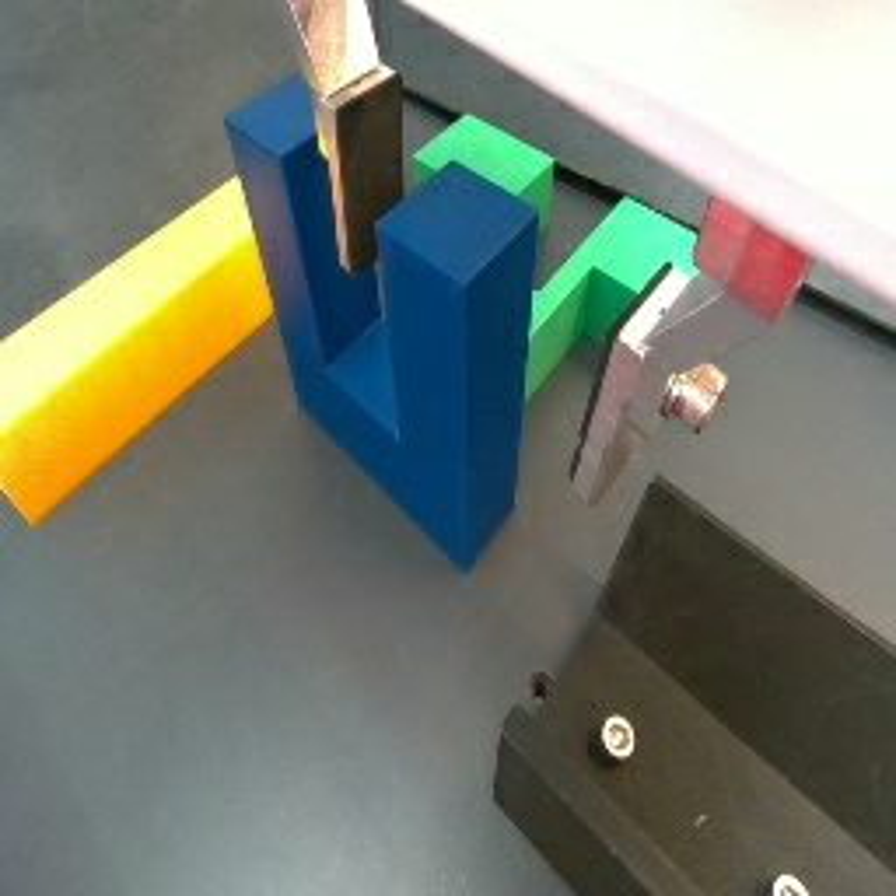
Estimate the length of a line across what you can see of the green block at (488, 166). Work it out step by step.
Actual span ≈ 6.7 cm
Opposite edges: (429, 145), (551, 189)
Span in pixels = sqrt((551 - 429)^2 + (189 - 145)^2) = 130 px
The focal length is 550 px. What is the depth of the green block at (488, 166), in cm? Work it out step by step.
Depth = focal length * actual span / span in pixels = 550 * 6.7 / 130 = 28.3 cm
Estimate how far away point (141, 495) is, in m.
0.23
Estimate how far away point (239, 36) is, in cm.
32.9
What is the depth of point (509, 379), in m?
0.16
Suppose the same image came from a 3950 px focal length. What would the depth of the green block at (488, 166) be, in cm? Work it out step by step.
Depth = focal length * actual span / span in pixels = 3950 * 6.7 / 130 = 203.6 cm
